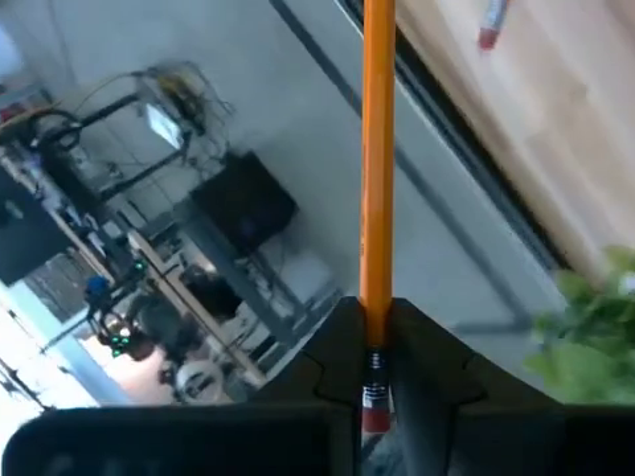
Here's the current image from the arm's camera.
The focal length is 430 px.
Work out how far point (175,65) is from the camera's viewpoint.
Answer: approx. 2.49 m
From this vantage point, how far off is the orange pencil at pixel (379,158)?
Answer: approx. 0.09 m
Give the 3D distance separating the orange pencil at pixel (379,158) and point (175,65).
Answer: approx. 2.72 m
